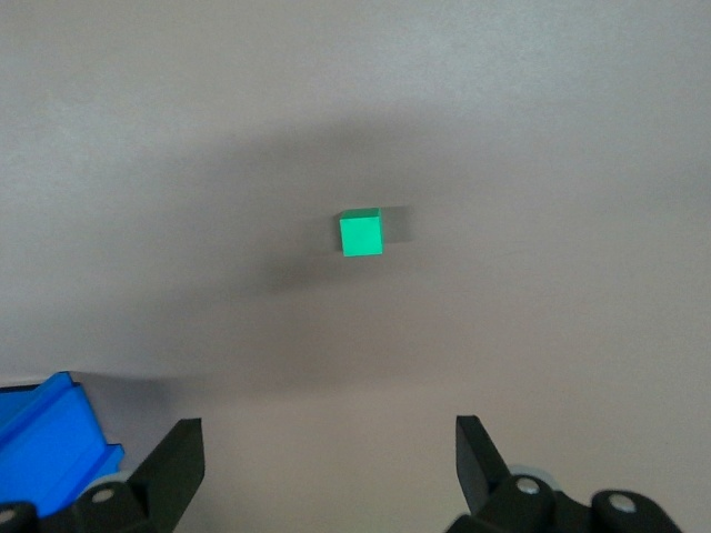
> Is pixel 52,312 nearer the camera than pixel 669,292 is?
nope
> What is the depth value of pixel 416,506?
54.9 centimetres
> Tell me the distance between pixel 227,260 and pixel 246,61.
19.0 centimetres
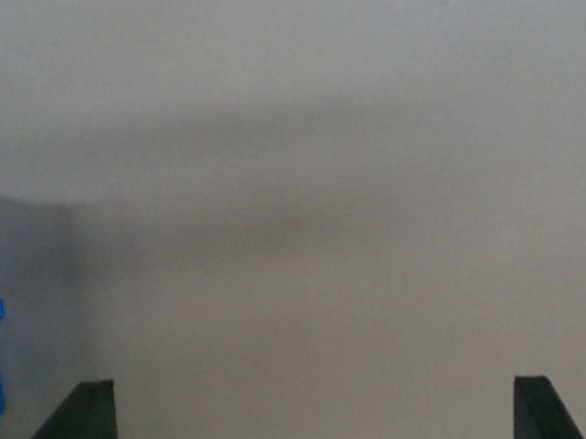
> Is pixel 65,204 nearer the camera than pixel 384,25 is?
nope
> What is the depth value of pixel 323,28?
58.3 centimetres
> Tell me the distance between pixel 321,169 and pixel 384,25.
14.4 centimetres
